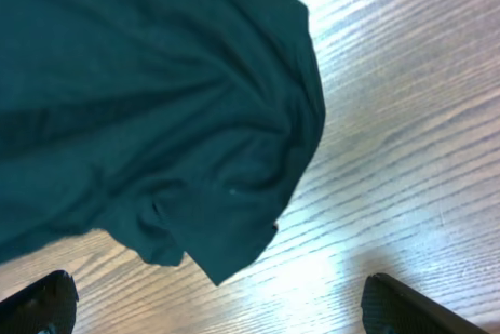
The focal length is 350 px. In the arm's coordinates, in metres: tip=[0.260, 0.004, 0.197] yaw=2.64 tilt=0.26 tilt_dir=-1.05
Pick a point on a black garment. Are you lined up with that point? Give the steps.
Black garment: pixel (99, 94)
Spot straight below the gripper: (276, 135)
Offset right in the picture ≈ -0.159 m
Offset up in the picture ≈ 0.028 m
Picture right, in the arm's axes = (cos(yaw), sin(yaw)) = (cos(2.64), sin(2.64)) = (-0.877, 0.481)
Picture up, in the arm's axes = (-sin(yaw), cos(yaw)) = (-0.481, -0.877)
Move = offset right · picture right + offset up · picture up = -0.159 · (-0.877, 0.481) + 0.028 · (-0.481, -0.877) = (0.126, -0.101) m
Target = tip + move = (0.260, 0.004) + (0.126, -0.101) = (0.386, -0.097) m
Length of the move = √(0.126² + (-0.101)²) = 0.161 m
Lined up (within 0.02 m)? 0.161 ≥ 0.02, so no
